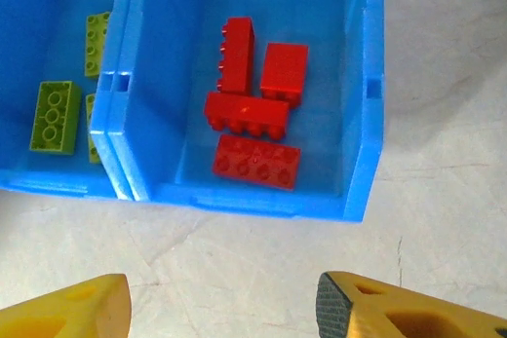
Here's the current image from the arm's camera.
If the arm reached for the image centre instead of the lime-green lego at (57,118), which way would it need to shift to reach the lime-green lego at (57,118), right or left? left
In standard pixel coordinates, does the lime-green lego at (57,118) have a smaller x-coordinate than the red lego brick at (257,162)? yes
